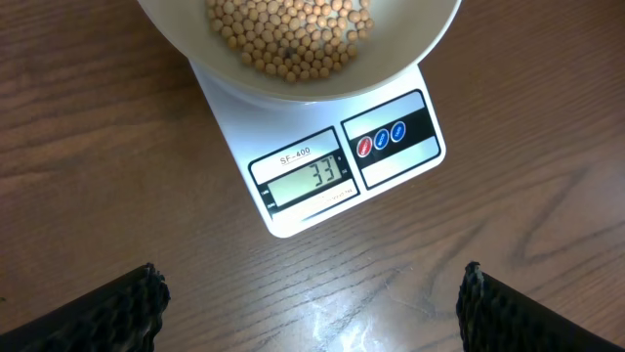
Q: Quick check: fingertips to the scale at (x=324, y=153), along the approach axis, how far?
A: 5.7 inches
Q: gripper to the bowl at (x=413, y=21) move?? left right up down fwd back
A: right by 2.2 inches, up by 2.9 inches, forward by 5.1 inches
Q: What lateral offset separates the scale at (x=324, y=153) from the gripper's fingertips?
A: right by 0.3 inches
